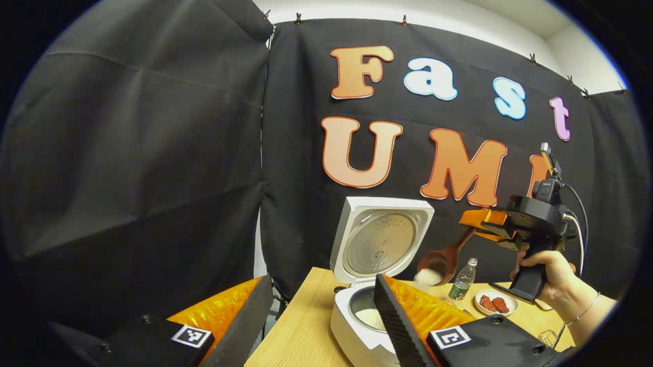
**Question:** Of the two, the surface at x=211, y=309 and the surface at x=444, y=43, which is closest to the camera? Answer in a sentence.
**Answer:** It's the surface at x=211, y=309.

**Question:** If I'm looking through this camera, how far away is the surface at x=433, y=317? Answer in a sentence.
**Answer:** I'd say 8.1 centimetres.

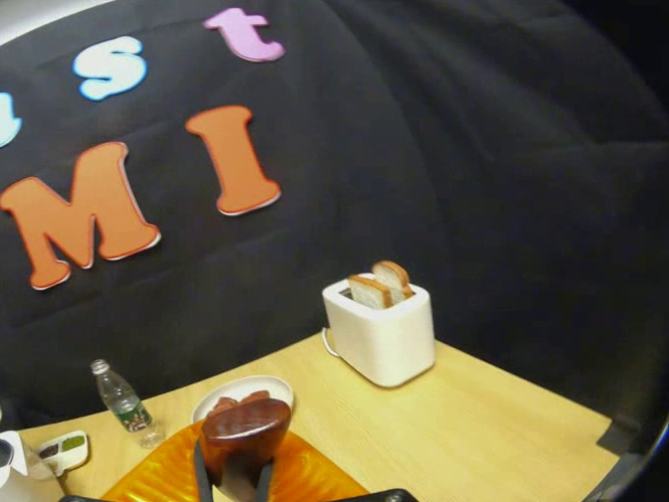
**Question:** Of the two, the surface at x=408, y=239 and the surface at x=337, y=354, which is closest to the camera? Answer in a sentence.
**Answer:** It's the surface at x=337, y=354.

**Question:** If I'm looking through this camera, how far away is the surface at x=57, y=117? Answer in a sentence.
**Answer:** I'd say 48.8 centimetres.

